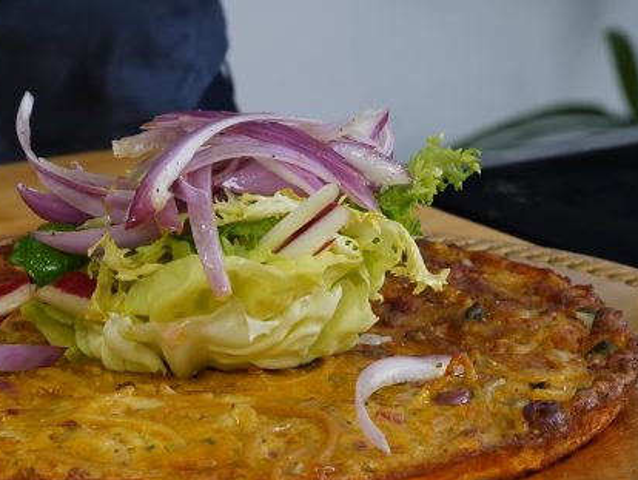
1. Give me the longest visible dimension of the sliced red onion pile near <208, 173>. In centimeters, please.
11.1 centimetres.
2. how big is the green lettuce near <265, 284> lengthwise
In centimeters, please.
13.5 centimetres.
3. What is the distance between the camera and the sliced red onion pile near <208, 173> in centimeters?
76.7 centimetres.
